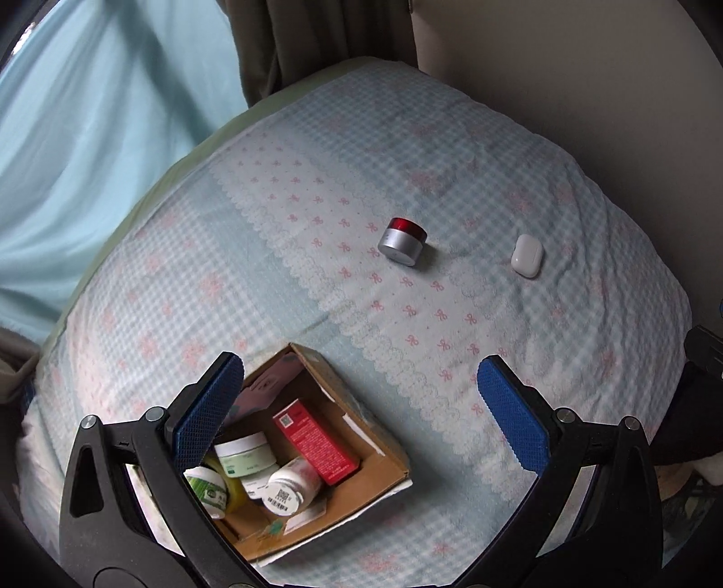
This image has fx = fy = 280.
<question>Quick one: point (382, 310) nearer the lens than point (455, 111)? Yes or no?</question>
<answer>yes</answer>
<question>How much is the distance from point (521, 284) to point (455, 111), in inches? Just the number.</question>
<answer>14.2</answer>
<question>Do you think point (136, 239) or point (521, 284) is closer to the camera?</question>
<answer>point (521, 284)</answer>
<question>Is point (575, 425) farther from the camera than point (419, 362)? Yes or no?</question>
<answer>no</answer>
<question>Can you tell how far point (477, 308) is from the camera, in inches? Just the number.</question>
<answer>12.7</answer>
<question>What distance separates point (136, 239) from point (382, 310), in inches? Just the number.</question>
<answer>20.2</answer>
